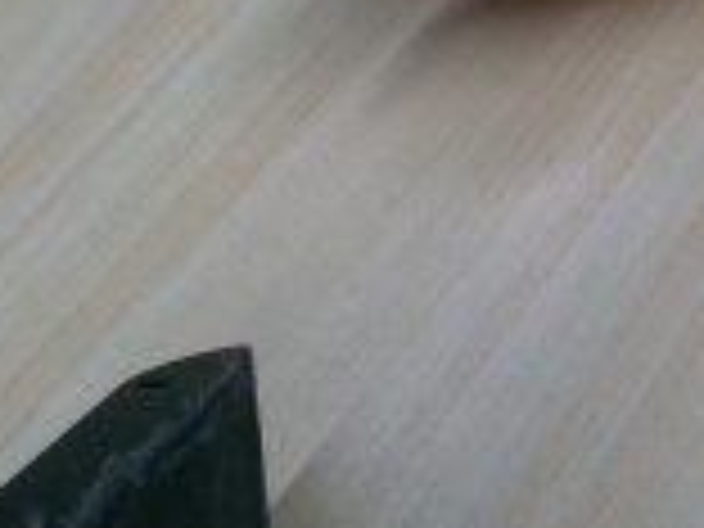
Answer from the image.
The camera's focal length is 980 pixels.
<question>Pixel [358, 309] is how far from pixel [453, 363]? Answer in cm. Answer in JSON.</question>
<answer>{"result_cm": 1.4}</answer>
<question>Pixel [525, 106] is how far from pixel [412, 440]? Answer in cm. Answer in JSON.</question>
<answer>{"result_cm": 5.0}</answer>
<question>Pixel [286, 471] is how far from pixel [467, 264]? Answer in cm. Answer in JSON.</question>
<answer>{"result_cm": 3.3}</answer>
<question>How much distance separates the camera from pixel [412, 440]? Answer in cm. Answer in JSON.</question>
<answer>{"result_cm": 11.1}</answer>
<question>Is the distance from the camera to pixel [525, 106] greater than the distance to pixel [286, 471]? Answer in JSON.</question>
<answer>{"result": true}</answer>
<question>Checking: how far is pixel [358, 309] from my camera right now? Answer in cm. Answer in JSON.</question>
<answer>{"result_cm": 12.1}</answer>
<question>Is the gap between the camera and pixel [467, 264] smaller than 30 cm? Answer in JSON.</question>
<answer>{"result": true}</answer>
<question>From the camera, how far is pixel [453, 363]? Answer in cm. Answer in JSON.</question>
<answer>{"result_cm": 11.5}</answer>
